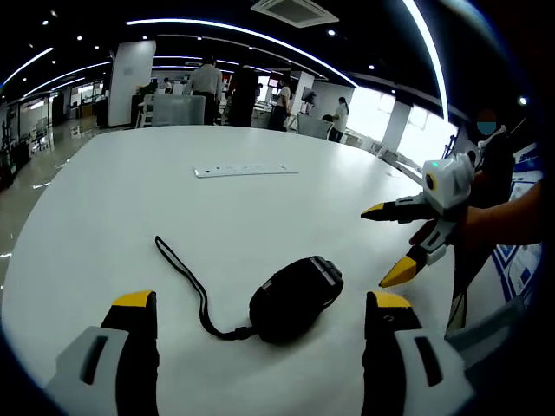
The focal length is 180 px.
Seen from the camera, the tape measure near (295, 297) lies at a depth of 0.143 m.
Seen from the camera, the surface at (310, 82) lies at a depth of 5.553 m.
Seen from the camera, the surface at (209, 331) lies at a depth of 0.145 m.
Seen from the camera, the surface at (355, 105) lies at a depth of 5.180 m.
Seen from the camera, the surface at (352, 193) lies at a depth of 0.531 m.
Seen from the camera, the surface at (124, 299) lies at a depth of 0.070 m.
